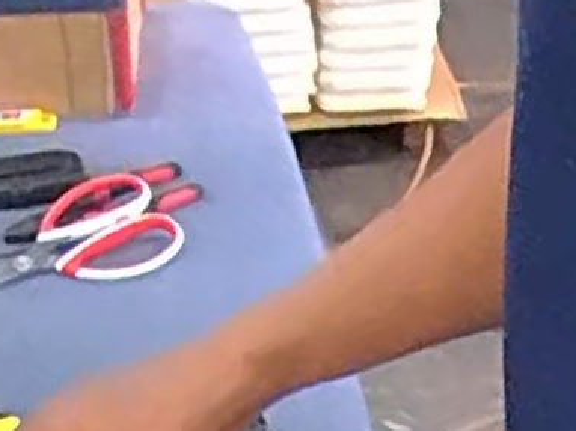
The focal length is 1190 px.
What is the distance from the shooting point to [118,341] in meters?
0.807

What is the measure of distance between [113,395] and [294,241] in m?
0.427

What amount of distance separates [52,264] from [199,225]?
4.68 inches

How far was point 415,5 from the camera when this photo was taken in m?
2.194

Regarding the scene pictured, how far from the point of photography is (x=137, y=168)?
0.951 meters

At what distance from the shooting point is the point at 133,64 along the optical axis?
40.87 inches

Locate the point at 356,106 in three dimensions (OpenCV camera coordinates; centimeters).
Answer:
(12.7, -20.4, 228.1)

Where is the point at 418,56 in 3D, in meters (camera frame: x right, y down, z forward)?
(0.244, -0.298, 2.302)

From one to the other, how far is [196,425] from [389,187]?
178.6 centimetres

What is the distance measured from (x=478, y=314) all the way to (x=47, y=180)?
52.5cm

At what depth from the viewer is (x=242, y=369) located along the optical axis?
50.0 cm

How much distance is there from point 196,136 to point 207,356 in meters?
0.497

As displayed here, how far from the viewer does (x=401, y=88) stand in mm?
2302

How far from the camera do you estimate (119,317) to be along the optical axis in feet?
2.689

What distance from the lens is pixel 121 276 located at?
84.7cm

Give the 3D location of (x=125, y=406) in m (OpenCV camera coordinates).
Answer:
(-0.068, 0.080, 0.489)

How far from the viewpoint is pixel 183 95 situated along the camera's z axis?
1020 millimetres
